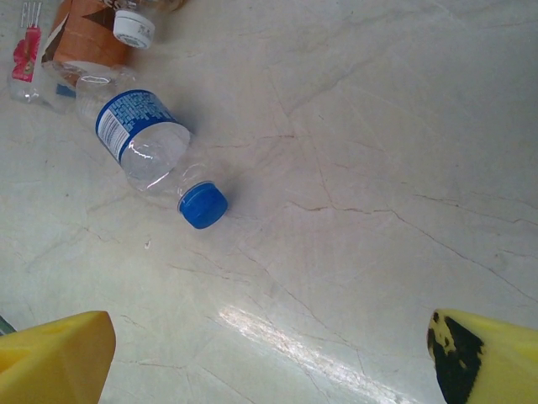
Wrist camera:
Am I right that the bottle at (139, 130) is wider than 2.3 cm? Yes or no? yes
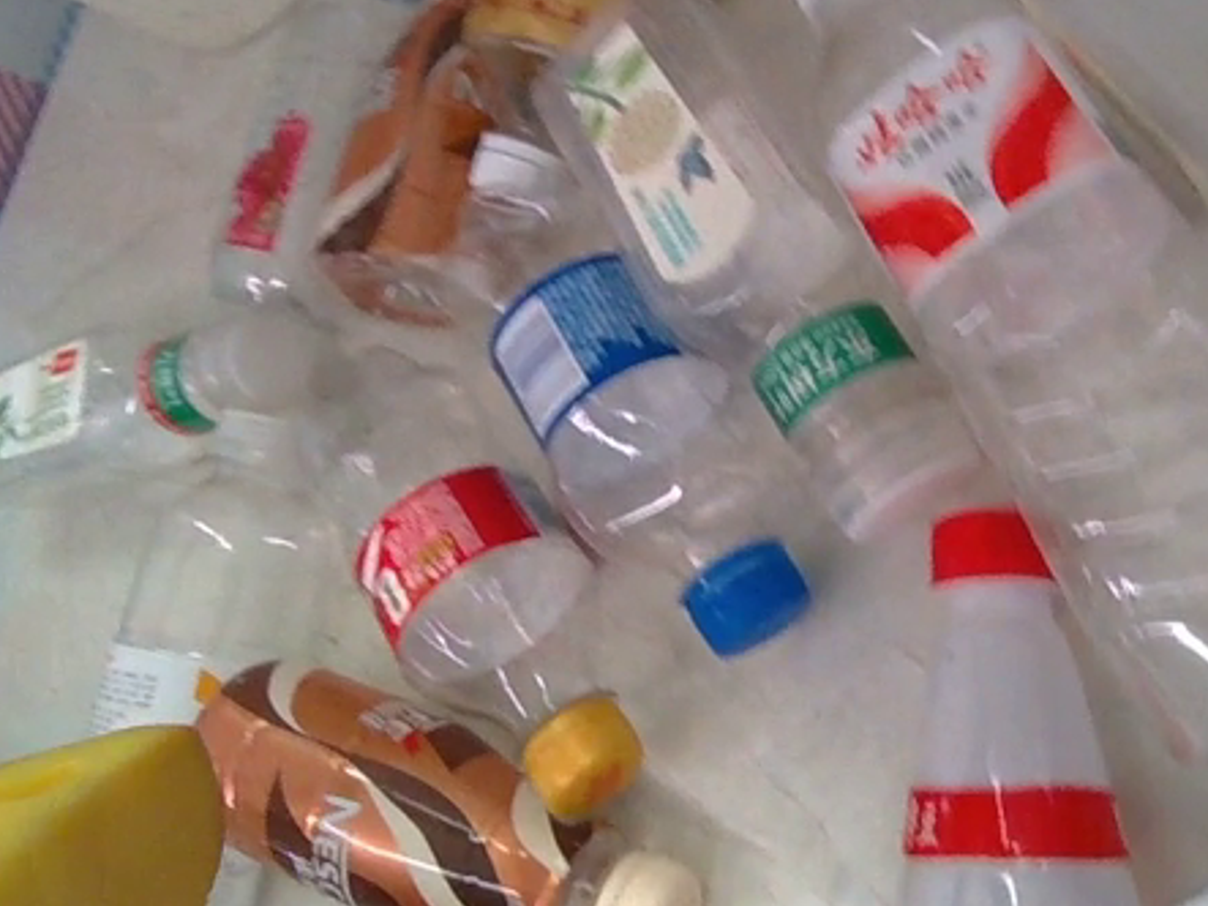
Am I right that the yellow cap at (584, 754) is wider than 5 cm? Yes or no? no
